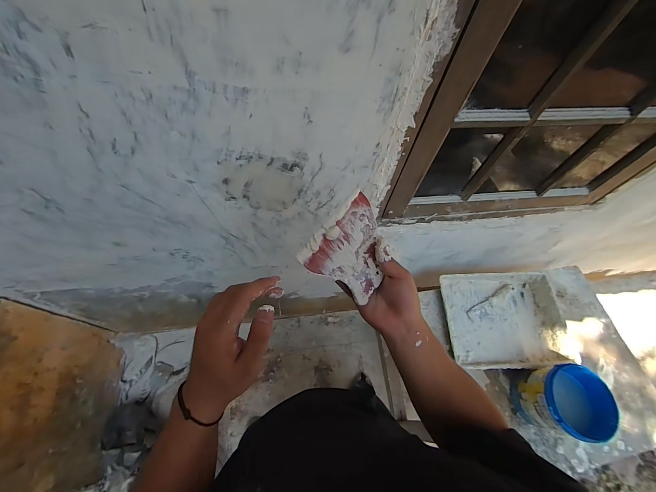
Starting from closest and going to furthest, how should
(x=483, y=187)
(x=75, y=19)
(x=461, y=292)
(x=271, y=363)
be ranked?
(x=75, y=19), (x=461, y=292), (x=483, y=187), (x=271, y=363)

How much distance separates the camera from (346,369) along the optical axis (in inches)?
50.59

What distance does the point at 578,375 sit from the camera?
2.328ft

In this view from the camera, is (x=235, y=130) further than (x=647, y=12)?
No

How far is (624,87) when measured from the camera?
1.565ft

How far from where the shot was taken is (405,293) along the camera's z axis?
326 mm

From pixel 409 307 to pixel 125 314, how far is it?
1.168m

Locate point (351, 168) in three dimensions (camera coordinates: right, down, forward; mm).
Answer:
(44, -145, 513)

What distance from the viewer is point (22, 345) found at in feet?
2.609

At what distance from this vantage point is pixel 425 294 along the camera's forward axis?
90.8 cm

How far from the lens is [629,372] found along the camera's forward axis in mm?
865

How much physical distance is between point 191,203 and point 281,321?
3.084 feet

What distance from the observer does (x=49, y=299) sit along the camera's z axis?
0.809m

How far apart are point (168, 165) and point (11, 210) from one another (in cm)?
29.7

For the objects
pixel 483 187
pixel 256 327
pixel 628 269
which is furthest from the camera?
pixel 628 269

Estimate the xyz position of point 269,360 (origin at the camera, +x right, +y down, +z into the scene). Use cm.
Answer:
(-27.0, 53.2, 127.9)

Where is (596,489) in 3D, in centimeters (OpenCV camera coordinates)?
(128.6, 116.4, 132.0)

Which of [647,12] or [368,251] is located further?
[647,12]

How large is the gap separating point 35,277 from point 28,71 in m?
0.621

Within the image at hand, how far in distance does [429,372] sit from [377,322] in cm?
9.0

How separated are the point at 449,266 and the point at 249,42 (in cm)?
93.7

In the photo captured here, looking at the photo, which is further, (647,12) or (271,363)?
(271,363)

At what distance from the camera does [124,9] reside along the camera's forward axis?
271 mm
